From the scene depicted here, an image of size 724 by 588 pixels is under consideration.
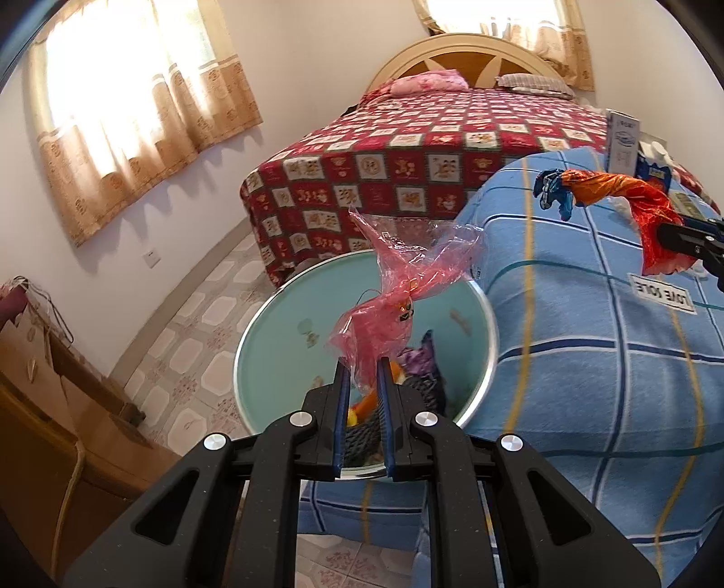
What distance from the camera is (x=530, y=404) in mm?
151

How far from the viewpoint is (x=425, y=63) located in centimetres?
173.2

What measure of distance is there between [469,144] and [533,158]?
235 millimetres

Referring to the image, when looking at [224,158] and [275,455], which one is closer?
[275,455]

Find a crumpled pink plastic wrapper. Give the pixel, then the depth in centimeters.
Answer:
(402, 290), 14.7 centimeters

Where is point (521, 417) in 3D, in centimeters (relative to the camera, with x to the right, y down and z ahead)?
(10.6, 8.0, 15.1)

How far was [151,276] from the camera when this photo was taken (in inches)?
48.26

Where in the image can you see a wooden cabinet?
(45,407)

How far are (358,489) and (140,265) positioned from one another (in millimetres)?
1519

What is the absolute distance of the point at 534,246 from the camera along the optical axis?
21.6 centimetres

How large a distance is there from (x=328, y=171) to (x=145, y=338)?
4.377 feet

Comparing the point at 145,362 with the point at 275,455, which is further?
the point at 145,362

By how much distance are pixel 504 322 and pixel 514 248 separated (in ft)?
0.232

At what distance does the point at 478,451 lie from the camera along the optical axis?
65 millimetres

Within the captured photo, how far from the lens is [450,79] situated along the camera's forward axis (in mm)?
1522

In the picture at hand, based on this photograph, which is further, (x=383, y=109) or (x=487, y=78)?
(x=487, y=78)

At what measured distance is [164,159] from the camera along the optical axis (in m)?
1.097

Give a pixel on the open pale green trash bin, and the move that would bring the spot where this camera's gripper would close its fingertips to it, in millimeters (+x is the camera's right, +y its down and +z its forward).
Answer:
(271,325), offset (-92, -6, 143)

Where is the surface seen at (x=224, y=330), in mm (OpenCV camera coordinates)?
(-637, 155, 1180)

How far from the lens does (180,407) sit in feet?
2.972
